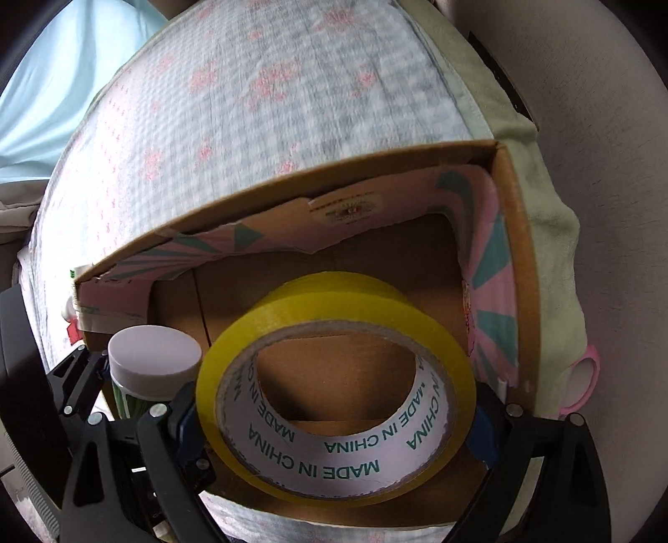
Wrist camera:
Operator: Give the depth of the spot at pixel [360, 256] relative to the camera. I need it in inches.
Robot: 6.7 in.
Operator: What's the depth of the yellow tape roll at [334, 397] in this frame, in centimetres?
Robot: 19.1 cm.
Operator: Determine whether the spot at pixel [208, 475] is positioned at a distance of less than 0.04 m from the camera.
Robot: Nope.
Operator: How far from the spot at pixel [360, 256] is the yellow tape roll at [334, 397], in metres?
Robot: 0.111 m.
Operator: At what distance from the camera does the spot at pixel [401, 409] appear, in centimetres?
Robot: 11.5 cm.
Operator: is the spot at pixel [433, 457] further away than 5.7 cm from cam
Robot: Yep.
